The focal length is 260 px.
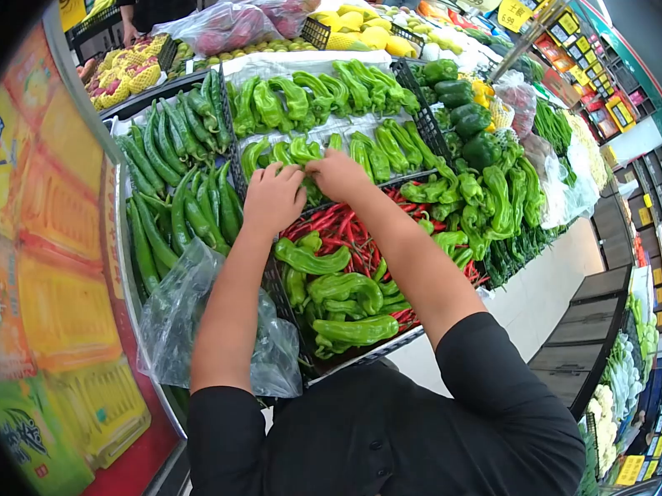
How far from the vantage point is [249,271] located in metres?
0.363

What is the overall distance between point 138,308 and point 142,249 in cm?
9.8

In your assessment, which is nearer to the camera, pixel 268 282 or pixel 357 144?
pixel 268 282

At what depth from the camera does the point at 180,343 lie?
32.0cm

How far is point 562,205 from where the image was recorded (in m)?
0.588

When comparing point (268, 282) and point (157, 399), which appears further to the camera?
point (268, 282)

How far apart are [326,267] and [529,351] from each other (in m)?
2.439

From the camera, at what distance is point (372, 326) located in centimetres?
46.8

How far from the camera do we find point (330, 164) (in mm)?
429

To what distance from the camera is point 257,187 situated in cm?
42.2

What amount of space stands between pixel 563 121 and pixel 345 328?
69.17 inches

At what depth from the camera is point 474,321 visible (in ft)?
0.821

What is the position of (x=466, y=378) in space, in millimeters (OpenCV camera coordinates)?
(138, 136, 213)

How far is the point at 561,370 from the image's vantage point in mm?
1213

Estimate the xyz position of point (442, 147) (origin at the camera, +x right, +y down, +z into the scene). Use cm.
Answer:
(29.5, -27.6, 61.0)

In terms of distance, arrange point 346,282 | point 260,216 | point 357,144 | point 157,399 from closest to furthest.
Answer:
1. point 157,399
2. point 260,216
3. point 346,282
4. point 357,144

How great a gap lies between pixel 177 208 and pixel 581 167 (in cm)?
179.2

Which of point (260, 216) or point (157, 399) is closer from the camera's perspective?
point (157, 399)

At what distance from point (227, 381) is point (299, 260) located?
0.233 m

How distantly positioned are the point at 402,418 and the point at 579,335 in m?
2.849

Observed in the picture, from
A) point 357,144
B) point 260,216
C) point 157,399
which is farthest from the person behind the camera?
point 357,144

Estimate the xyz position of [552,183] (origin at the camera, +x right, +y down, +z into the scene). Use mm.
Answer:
(703, -217, 575)

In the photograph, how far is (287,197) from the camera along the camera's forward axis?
1.396ft
